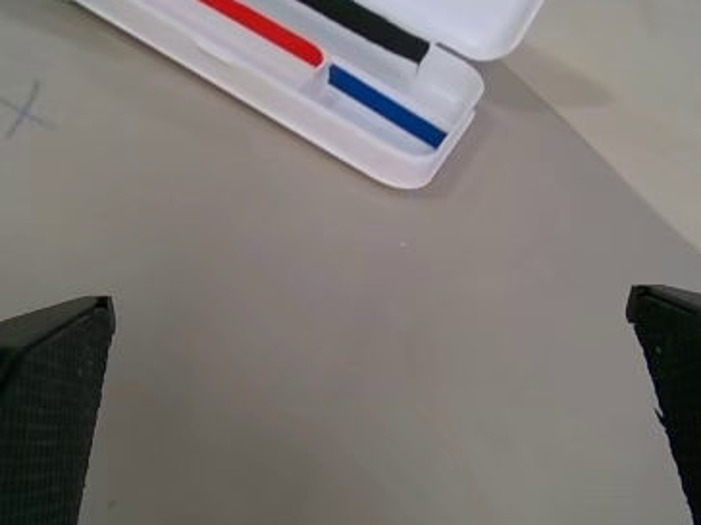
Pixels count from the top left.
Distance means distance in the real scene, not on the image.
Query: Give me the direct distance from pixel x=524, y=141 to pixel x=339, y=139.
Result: Straight line: 10.0 centimeters.
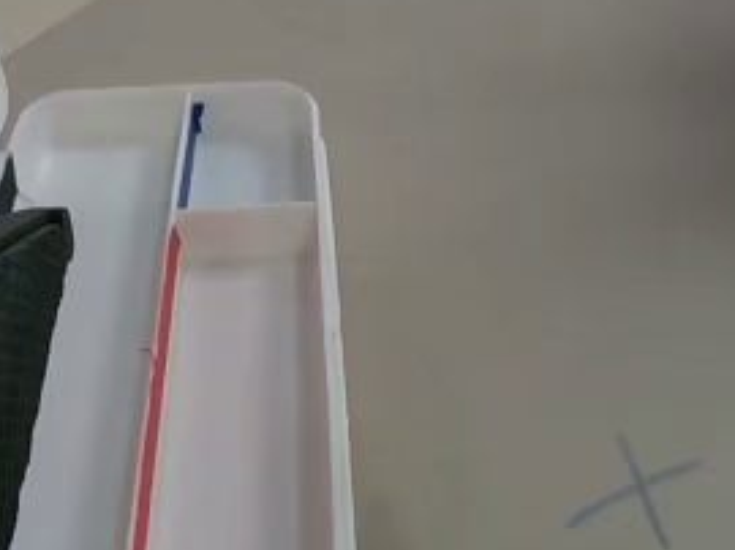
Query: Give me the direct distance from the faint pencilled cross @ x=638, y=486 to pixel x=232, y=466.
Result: Straight line: 8.0 centimeters.
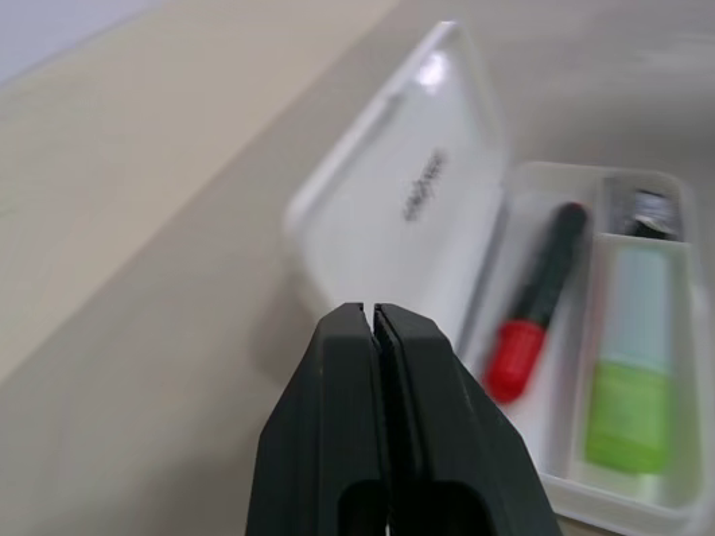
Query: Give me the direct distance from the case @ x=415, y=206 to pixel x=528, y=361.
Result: Straight line: 7.3 centimeters.
